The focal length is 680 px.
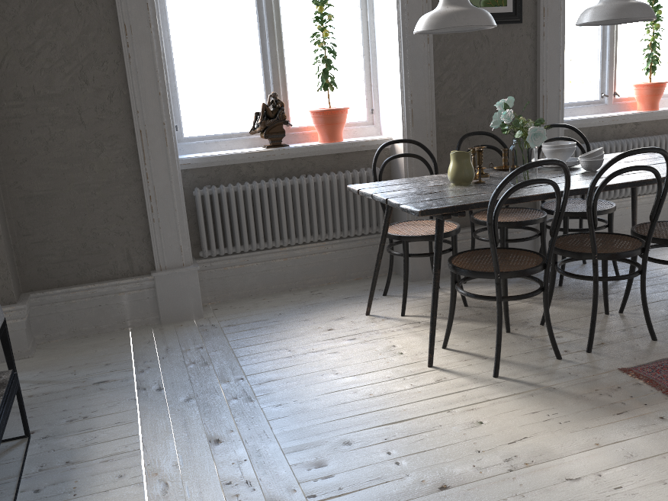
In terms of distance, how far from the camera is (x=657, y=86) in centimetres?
484

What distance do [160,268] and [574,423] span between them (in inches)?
93.5

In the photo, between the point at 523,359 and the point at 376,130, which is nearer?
the point at 523,359

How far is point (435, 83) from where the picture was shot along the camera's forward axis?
4133 mm

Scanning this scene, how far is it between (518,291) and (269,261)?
1.52 metres

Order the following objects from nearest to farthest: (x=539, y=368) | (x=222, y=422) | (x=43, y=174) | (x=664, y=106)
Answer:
1. (x=222, y=422)
2. (x=539, y=368)
3. (x=43, y=174)
4. (x=664, y=106)

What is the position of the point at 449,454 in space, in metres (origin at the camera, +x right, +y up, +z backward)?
(0.40, -0.70, -2.31)

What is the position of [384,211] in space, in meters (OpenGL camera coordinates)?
(0.29, 0.23, -3.91)

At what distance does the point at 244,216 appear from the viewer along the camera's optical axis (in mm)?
4050

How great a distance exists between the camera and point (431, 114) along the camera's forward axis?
4134 millimetres

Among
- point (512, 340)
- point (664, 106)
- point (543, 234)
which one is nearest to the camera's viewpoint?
point (512, 340)

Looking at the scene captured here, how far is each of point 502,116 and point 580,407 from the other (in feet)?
4.47

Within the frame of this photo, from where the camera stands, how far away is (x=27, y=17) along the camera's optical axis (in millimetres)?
3400

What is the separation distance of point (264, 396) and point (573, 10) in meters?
7.76

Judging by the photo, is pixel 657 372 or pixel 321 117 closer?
pixel 657 372

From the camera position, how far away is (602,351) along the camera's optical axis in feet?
9.94

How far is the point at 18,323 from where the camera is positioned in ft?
11.4

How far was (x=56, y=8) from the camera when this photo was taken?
11.3 feet

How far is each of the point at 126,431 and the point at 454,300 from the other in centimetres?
153

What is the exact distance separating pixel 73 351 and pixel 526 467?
95.3 inches

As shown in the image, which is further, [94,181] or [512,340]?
[94,181]

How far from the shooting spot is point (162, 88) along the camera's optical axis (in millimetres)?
3637

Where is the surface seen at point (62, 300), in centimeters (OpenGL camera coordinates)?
(-147, -27, -370)
